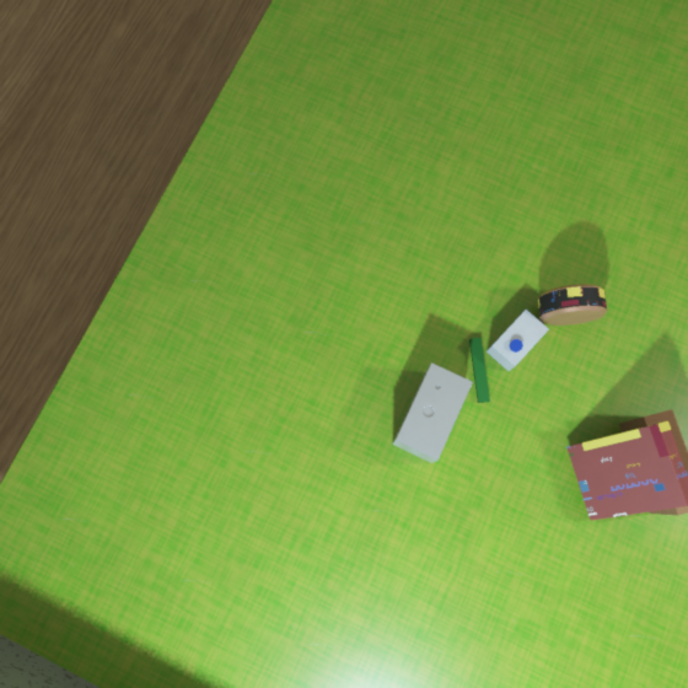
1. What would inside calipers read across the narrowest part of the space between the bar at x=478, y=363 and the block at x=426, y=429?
1.6 cm.
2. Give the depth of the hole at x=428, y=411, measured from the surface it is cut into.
0.3 cm.
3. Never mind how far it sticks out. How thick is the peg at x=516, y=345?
1.7 cm.
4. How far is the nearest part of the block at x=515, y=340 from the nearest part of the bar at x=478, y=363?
0.6 cm.
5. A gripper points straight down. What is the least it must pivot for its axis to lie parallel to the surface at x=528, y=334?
89 degrees.
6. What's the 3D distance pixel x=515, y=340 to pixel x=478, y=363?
6.1 cm.
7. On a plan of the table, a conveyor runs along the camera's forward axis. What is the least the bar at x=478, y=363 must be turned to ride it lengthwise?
2 degrees.
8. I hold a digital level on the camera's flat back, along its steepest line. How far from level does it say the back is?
13 degrees.
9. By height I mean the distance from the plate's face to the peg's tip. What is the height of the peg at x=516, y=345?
0.7 cm.
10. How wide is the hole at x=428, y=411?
1.5 cm.
